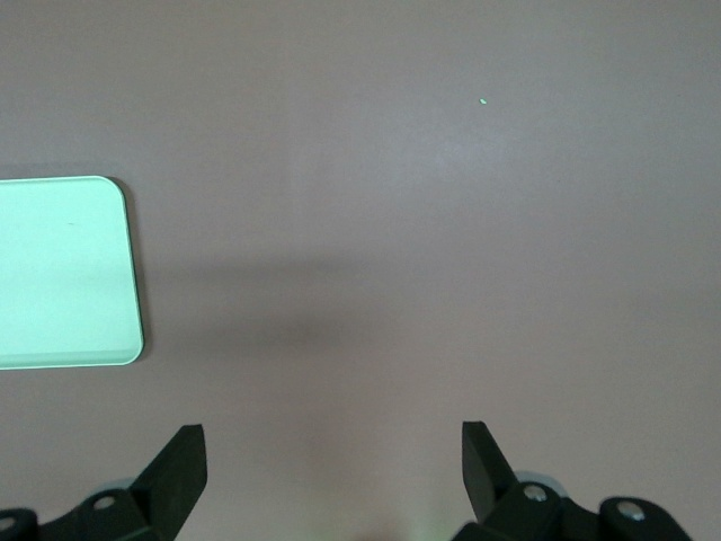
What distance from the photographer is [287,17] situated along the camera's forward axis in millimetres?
543

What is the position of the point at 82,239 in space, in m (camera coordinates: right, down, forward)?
(-0.387, -0.045, 0.596)

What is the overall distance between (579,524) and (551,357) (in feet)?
1.85

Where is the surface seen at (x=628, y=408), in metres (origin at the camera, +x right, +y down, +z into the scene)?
(0.385, 0.198, 0.628)

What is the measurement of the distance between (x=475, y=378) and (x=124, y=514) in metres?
0.58

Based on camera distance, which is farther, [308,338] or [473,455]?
[308,338]

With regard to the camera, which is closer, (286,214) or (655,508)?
(655,508)

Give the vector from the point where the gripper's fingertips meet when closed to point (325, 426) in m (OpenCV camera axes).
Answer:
(-0.046, 0.169, 0.481)

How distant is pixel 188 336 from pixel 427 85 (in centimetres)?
47.4

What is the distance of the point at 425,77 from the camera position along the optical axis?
553mm

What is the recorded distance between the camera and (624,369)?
0.62 meters

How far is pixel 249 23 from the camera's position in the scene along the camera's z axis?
0.55m

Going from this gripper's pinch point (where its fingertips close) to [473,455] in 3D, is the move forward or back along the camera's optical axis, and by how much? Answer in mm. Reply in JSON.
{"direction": "back", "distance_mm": 31}

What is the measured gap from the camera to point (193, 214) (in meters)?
0.59

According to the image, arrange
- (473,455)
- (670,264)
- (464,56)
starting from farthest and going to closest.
1. (670,264)
2. (464,56)
3. (473,455)

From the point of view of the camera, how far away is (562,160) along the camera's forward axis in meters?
0.57

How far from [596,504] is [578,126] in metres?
0.56

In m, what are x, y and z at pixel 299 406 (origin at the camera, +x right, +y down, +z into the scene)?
(-0.094, 0.197, 0.640)

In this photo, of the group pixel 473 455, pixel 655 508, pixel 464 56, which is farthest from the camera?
pixel 464 56

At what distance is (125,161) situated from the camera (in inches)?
22.83

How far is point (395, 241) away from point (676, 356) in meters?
0.43

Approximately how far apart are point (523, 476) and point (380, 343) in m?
0.30

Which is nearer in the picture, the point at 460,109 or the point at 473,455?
the point at 473,455

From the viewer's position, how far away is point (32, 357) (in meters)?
0.63

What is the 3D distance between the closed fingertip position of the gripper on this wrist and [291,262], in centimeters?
45.1

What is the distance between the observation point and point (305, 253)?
59.8 cm

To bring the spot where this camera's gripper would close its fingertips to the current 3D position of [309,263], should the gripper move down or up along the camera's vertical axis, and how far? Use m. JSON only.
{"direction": "up", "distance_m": 0.072}
